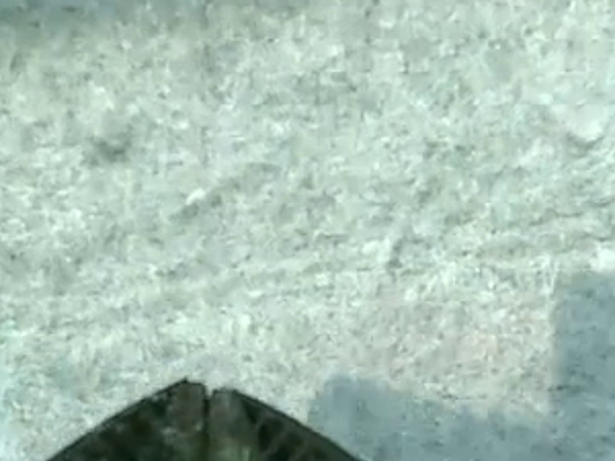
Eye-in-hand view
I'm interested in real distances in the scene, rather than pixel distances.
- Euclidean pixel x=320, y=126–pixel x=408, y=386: 0.053 m
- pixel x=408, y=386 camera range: 0.178 m
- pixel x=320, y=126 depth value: 0.167 m
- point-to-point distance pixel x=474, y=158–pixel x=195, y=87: 0.052 m
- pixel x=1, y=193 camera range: 0.171 m
